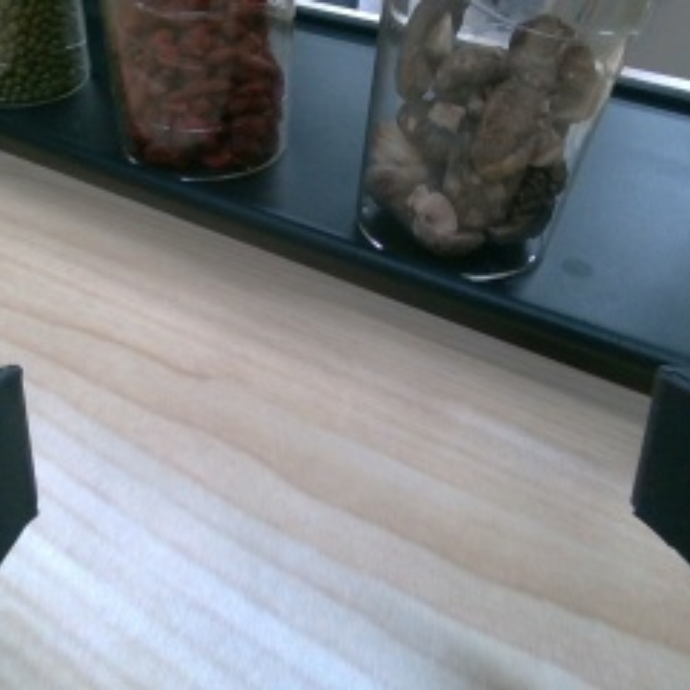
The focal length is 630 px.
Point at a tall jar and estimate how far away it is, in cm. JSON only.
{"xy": [495, 67], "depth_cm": 15.8}
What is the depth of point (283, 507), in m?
0.141
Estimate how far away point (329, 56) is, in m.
0.317
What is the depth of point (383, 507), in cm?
14.2
